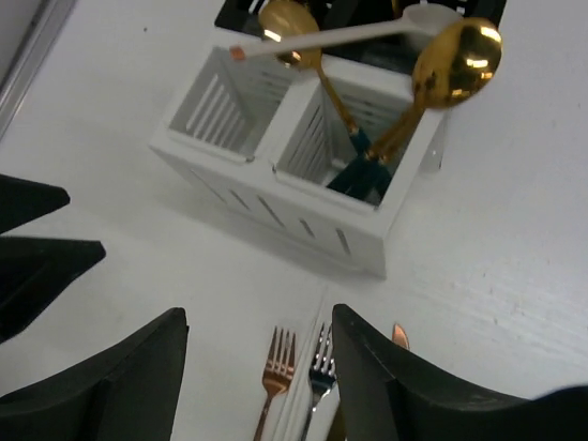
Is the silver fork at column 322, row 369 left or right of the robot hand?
right

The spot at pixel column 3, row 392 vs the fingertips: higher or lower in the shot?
lower

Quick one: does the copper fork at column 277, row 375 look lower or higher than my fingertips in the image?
lower

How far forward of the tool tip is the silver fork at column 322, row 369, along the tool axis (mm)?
83

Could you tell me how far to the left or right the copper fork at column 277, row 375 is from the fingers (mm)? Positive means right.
+9

